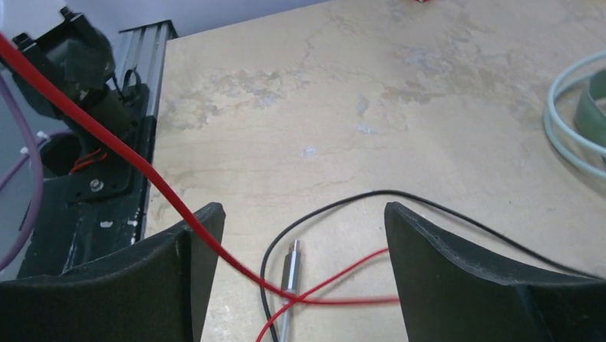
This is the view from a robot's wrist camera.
Check whether the point at (134, 94) lies at a greater depth than the point at (78, 27). Write 1 for yes and 0 for no.

1

How far from the point at (15, 33) is the small metal plug located at (290, 264)? A rough figure will do.

Looks like 12 in.

distance camera the small metal plug located at (290, 264)
A rough figure will do.

Roughly 11 in from the viewpoint.

